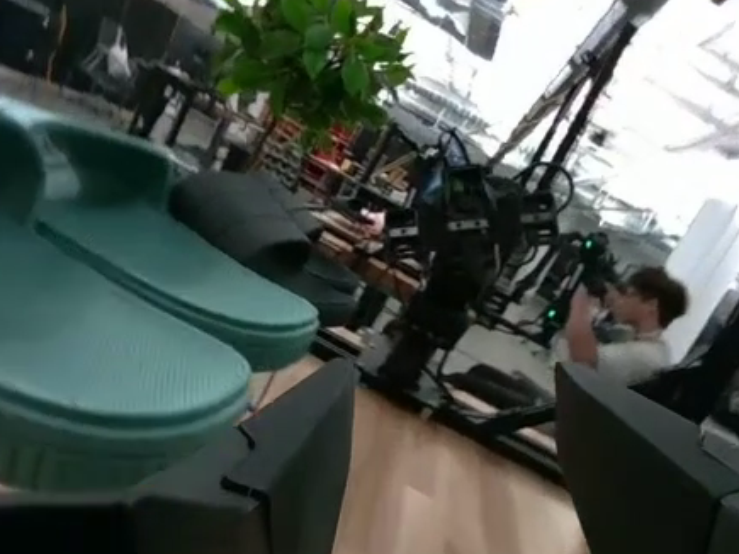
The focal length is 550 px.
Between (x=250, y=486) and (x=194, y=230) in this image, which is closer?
(x=250, y=486)

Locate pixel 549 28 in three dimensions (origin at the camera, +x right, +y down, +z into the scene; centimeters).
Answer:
(151.8, -209.3, 455.6)

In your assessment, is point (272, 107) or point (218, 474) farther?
point (272, 107)

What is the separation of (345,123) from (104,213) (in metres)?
0.35

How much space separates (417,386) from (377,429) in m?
0.13

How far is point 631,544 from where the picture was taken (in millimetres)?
71

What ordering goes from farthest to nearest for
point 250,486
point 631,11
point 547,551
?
point 631,11, point 547,551, point 250,486

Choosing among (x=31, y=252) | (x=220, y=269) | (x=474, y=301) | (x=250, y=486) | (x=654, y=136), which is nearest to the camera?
(x=250, y=486)

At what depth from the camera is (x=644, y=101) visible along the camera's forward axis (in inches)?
171.17

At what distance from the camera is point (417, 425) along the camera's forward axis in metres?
0.71

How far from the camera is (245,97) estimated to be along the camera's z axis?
611 mm

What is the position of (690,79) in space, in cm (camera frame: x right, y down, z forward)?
(251.6, -155.3, 413.5)

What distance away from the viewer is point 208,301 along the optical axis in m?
0.24

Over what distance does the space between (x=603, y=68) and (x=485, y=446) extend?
1901 millimetres

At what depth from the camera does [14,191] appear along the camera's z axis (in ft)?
0.76

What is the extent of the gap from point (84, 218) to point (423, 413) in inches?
22.08

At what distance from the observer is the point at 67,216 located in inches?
10.56

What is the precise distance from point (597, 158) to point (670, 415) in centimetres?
494.2

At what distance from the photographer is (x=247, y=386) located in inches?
6.97

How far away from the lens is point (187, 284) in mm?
255

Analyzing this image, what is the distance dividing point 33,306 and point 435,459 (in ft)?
1.77

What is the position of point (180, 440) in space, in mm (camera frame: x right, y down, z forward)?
(-49, 43, 146)
